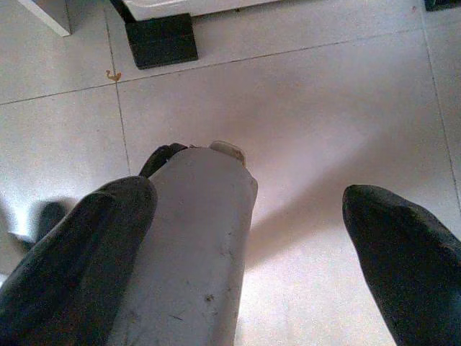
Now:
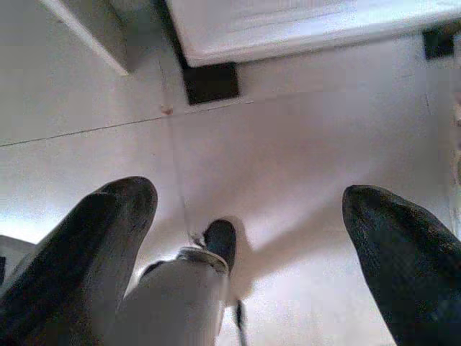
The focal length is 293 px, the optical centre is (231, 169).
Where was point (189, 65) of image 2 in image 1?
[134, 17]
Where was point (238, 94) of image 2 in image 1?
[197, 56]
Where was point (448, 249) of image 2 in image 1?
on the gripper
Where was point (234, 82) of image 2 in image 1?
[191, 41]
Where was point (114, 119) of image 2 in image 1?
[53, 87]
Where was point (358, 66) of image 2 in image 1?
[343, 20]
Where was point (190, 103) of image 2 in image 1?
[139, 67]
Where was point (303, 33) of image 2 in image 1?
out of view
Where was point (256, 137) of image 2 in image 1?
[218, 106]
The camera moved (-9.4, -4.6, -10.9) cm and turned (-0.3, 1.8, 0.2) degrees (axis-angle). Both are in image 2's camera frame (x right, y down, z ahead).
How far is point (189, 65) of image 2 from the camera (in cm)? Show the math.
In image 1: (134, 17)
Lens distortion: small
With the camera's turn undone = (134, 17) rotated by (0.3, -1.8, -0.2) degrees = (123, 14)
Disparity in x = 123 − 189 = -66 px
Pixels from centre = 123 − 231 = -108 px
Depth = (focal length × move right − pixels from centre × move ahead) ÷ disparity = (293 × (-9.4) − (-108) × (-10.9)) ÷ (-66) = (-2754.2 − 1177.2) ÷ (-66) = -3931.4 ÷ (-66) = 59.6 cm
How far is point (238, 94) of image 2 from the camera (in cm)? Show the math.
In image 1: (197, 56)
Lens distortion: small
With the camera's turn undone = (197, 56) rotated by (0.3, -1.8, -0.2) degrees = (187, 54)
Disparity in x = 187 − 238 = -51 px
Pixels from centre = 187 − 231 = -44 px
Depth = (focal length × move right − pixels from centre × move ahead) ÷ disparity = (293 × (-9.4) − (-44) × (-10.9)) ÷ (-51) = (-2754.2 − 479.6) ÷ (-51) = -3233.8 ÷ (-51) = 63.4 cm
